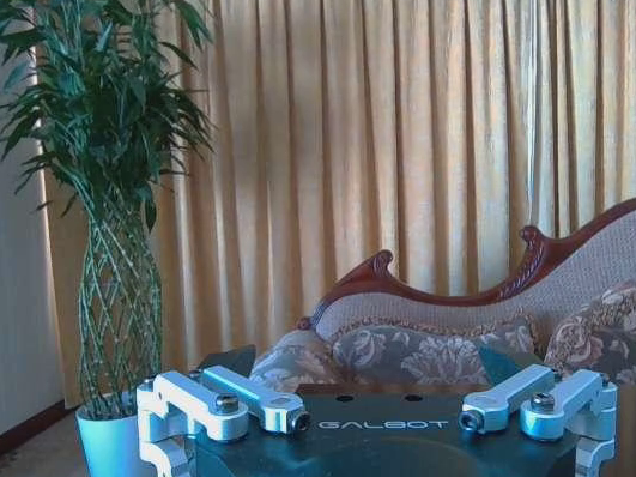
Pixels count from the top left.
Calculate the distance from point 611,233 to point 250,209.
1) 2.9 m
2) 0.9 m
3) 5.1 m
4) 1.6 m
4
If I'm looking through this camera, how far away is point 185,180?
1) 1.2 m
2) 2.5 m
2
For this image, is point 285,170 less than 3 m away from the camera?
1) No
2) Yes
2
Say how far point 359,97 is from point 285,170.
1) 0.3 m
2) 0.5 m
2
how much farther is point 76,251 compared to point 611,233
1) 0.2 m
2) 0.9 m
3) 0.5 m
2
Let me check the distance from point 185,180 to point 325,144.
1) 0.4 m
2) 0.8 m
2
